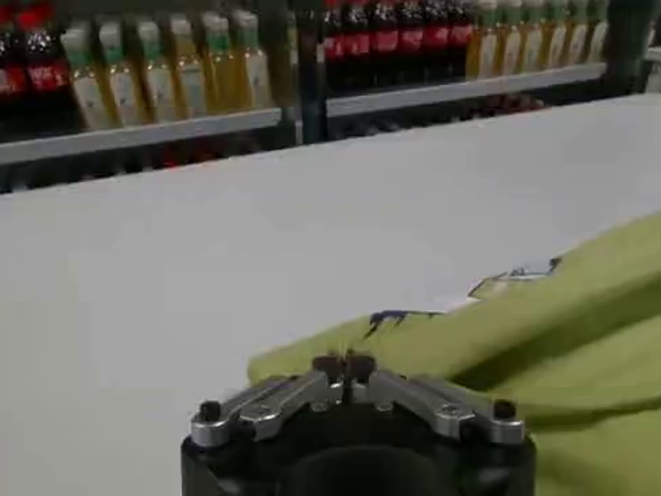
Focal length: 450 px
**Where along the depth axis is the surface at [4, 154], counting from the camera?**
Around 89.3 cm.

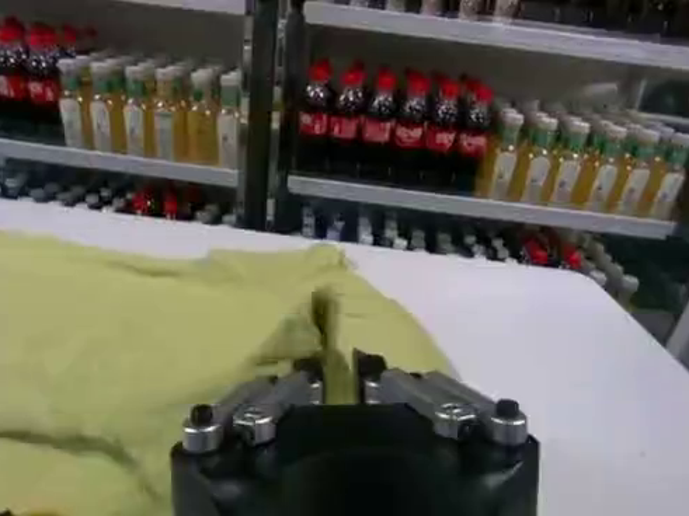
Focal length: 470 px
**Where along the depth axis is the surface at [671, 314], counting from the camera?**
Around 110.3 cm.

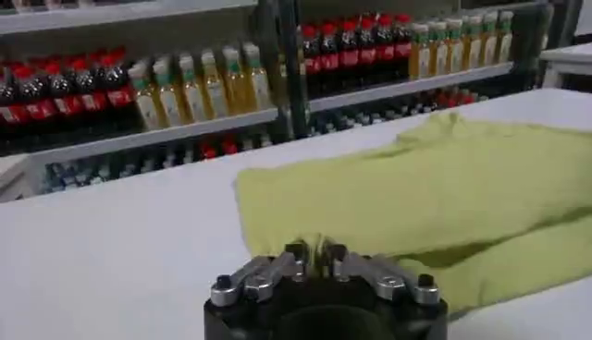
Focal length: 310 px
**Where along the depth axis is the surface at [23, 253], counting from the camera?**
Around 34.5 cm.

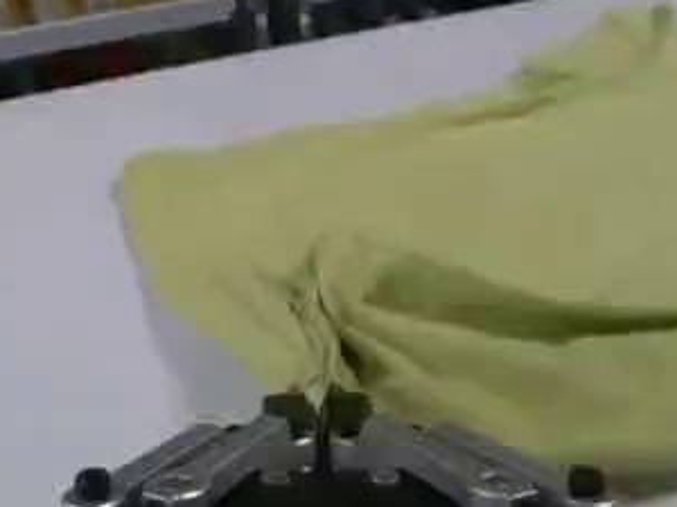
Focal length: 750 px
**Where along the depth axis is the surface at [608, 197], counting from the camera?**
Around 37.9 cm.

